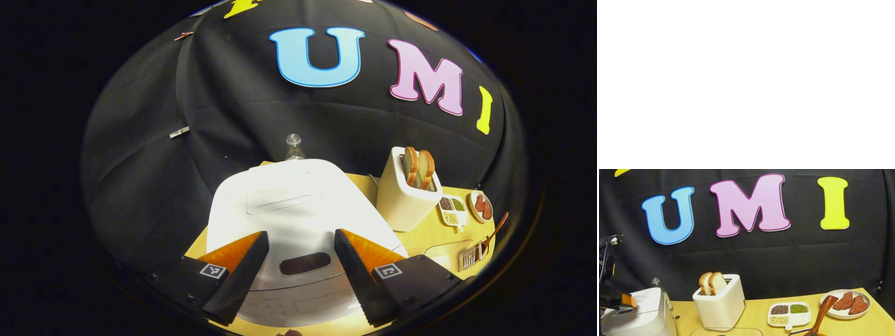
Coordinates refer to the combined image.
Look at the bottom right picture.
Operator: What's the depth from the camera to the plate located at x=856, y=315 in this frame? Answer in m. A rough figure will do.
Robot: Around 0.45 m.
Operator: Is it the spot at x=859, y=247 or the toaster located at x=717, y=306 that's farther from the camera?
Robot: Farther: the spot at x=859, y=247
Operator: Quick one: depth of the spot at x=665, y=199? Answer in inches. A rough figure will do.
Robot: Around 31 in.
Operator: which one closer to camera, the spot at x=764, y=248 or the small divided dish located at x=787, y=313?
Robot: the small divided dish located at x=787, y=313
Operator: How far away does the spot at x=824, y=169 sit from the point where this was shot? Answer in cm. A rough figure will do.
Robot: Close to 71 cm.
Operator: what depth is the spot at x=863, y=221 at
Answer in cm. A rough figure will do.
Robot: Somewhere near 72 cm.
